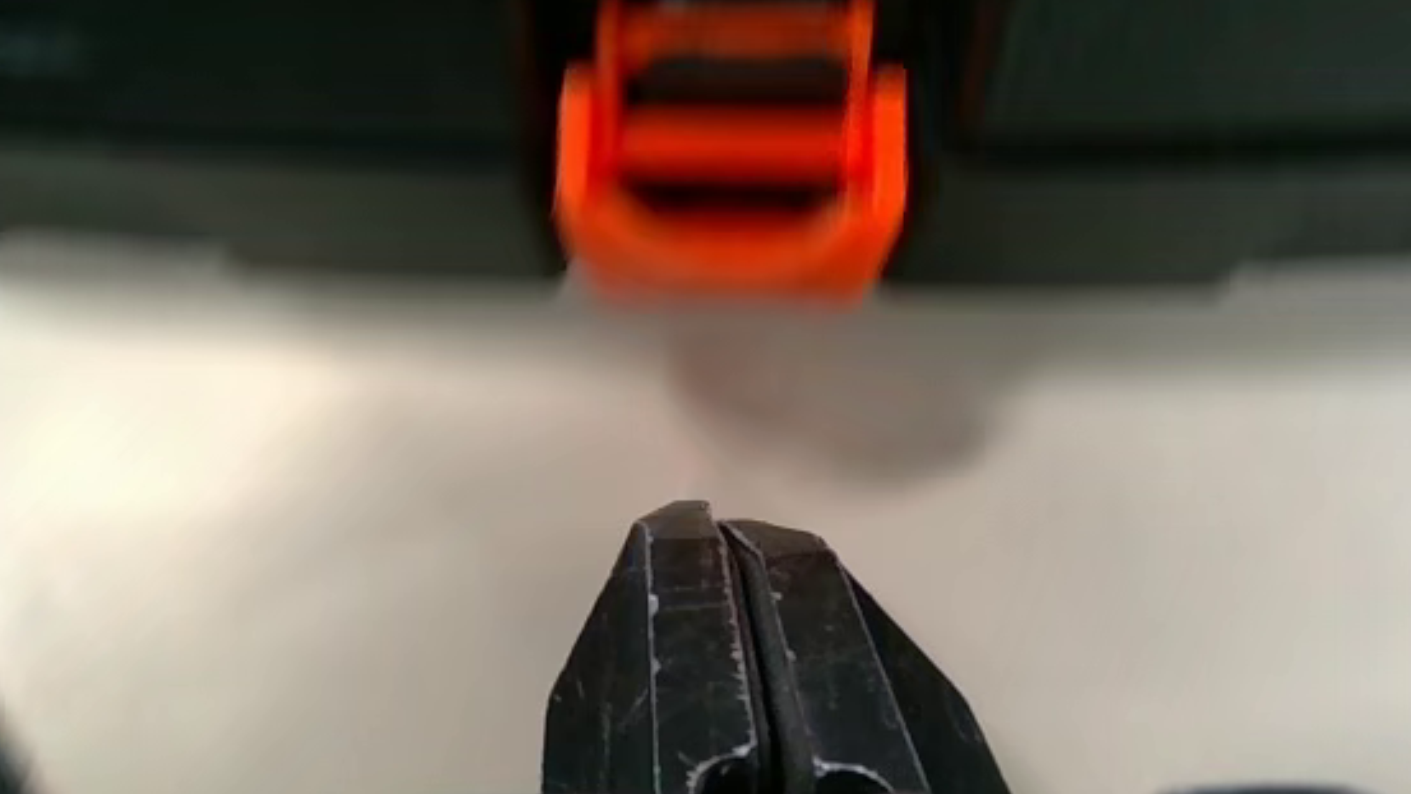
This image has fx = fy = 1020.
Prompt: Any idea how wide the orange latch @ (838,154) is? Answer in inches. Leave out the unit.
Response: 1.1

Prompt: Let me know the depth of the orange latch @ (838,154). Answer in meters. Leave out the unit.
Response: 0.081

